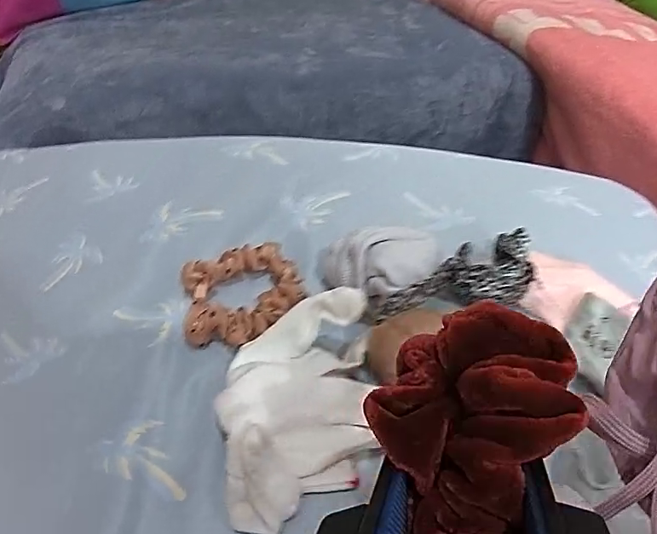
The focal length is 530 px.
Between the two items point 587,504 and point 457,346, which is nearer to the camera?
point 457,346

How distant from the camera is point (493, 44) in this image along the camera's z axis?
2.275 feet

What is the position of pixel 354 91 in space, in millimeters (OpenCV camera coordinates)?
(22, -203, 587)

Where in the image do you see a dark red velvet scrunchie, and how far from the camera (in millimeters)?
[475, 425], 103 millimeters

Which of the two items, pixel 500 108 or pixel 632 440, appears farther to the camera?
pixel 500 108

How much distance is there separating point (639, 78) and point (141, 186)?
1.876 ft

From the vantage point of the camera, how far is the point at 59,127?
466mm

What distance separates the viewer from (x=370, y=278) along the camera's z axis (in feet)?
0.893

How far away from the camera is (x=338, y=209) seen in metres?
0.365

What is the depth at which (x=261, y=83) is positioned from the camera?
54.8 centimetres

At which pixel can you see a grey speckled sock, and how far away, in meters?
(454, 278), 0.267 meters

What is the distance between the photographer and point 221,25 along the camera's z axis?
0.675 m

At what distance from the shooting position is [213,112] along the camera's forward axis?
0.522m

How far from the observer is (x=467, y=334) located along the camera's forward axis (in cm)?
11.8

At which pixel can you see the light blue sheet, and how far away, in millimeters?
(27,460), 222 millimeters

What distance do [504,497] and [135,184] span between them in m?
0.360

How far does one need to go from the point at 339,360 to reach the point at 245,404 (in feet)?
0.169

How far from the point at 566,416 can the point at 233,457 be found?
0.161 m

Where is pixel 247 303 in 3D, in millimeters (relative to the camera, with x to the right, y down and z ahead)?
(-47, 20, 300)

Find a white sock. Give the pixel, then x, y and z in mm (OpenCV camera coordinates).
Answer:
(283, 425), at (-22, 69, 228)

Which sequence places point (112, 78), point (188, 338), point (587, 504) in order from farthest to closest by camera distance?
point (112, 78), point (188, 338), point (587, 504)

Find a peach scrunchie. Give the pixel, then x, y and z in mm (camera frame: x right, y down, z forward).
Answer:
(237, 298), at (-53, 17, 303)

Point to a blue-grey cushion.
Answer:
(257, 67)
